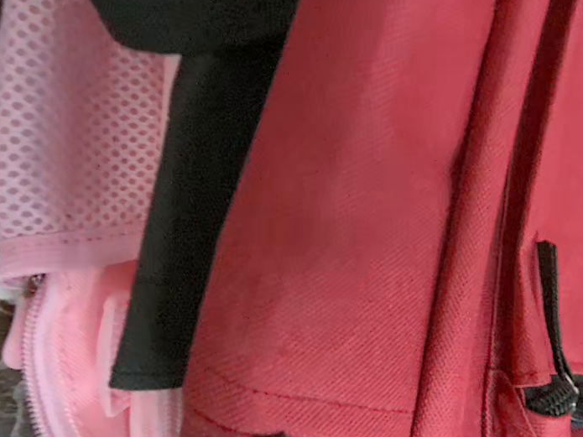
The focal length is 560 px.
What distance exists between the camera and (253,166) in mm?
126

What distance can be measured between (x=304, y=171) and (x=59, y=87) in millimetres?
87

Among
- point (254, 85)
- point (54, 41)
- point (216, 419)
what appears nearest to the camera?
point (216, 419)

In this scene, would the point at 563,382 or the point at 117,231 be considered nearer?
the point at 563,382

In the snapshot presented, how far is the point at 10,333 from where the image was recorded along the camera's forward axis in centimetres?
20.5

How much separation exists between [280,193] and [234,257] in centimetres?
1.6

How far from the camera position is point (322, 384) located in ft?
0.421

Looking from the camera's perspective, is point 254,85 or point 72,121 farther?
point 72,121

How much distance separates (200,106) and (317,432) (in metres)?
0.076

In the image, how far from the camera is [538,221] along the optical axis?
165 millimetres

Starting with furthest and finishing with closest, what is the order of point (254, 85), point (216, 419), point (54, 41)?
1. point (54, 41)
2. point (254, 85)
3. point (216, 419)

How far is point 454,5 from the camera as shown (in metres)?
0.133

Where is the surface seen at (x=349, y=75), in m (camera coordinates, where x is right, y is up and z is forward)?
(0.013, 0.028, 0.122)

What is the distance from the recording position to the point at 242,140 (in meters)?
0.145

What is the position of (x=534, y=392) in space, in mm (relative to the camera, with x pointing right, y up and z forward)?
(72, -48, 153)

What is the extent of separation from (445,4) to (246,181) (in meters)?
0.060

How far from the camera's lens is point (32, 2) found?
0.565 feet

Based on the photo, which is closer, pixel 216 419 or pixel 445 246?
pixel 216 419

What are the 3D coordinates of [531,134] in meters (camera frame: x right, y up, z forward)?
(0.074, 0.025, 0.164)

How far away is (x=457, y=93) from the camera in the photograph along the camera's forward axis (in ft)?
0.469

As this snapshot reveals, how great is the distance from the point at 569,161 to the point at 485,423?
85 mm

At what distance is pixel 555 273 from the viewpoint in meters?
0.163
